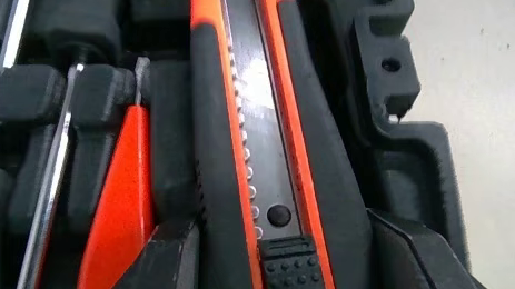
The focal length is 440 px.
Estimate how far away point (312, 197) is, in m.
0.098
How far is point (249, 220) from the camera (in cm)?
9.5
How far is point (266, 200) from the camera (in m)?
0.102
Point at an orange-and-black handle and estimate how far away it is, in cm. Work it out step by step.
Pixel: (335, 218)
Edge pixels: (304, 218), (362, 206)
Span in pixels = sqrt((362 - 304)^2 + (218 - 206)^2) = 59 px
Physical span ≈ 1.4 cm
Distance from the camera = focal length * physical span / span in pixels = 440 * 1.4 / 59 = 10.4 cm
